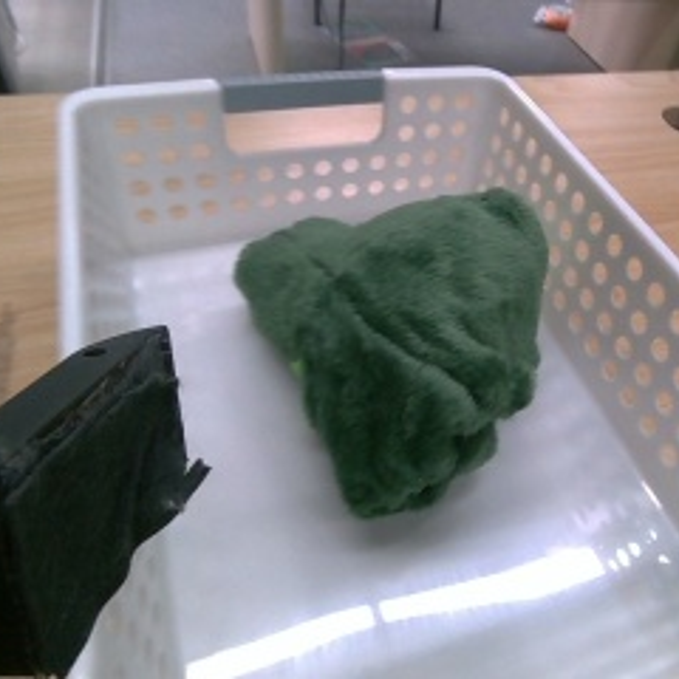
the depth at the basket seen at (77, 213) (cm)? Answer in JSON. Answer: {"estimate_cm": 20.7}
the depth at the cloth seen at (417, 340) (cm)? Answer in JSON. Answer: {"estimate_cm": 19.7}
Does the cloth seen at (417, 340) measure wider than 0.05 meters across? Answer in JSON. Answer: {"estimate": true}
